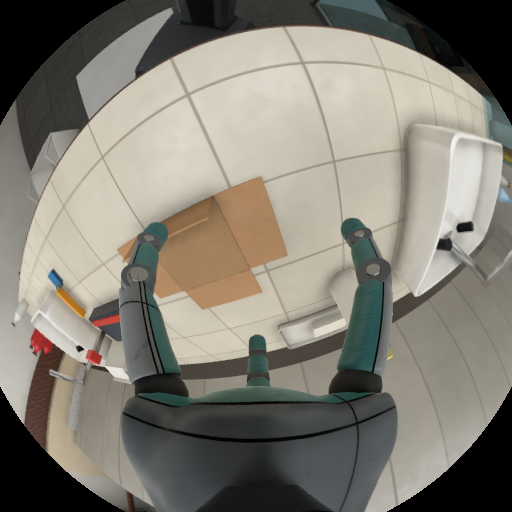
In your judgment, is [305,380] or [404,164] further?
[305,380]

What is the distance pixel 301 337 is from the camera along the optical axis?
0.494 metres

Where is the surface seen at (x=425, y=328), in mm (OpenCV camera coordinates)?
(644, 275, 388)

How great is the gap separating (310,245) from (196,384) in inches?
28.35

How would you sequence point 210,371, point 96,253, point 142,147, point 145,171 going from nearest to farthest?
point 142,147
point 145,171
point 96,253
point 210,371

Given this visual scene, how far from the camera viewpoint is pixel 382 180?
0.219m

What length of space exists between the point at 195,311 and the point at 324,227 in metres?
0.317

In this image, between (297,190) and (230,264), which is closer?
(297,190)

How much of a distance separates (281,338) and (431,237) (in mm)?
469

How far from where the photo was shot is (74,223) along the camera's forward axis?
194 millimetres

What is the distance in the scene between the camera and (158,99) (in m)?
0.126

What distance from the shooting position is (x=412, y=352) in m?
0.361

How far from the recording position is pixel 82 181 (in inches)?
6.25

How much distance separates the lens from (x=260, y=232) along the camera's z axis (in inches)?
10.09

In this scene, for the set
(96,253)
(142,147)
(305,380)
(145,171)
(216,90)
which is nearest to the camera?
(216,90)

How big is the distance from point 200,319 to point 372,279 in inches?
15.51

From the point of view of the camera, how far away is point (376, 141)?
179 millimetres

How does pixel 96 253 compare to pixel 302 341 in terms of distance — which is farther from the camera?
pixel 302 341

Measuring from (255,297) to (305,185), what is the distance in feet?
0.769

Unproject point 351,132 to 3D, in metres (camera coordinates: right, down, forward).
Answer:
(0.134, -0.174, 0.174)

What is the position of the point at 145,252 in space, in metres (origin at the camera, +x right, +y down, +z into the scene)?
(-0.059, -0.002, 0.079)

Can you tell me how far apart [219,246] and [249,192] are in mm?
95

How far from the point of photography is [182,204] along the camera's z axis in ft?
0.717
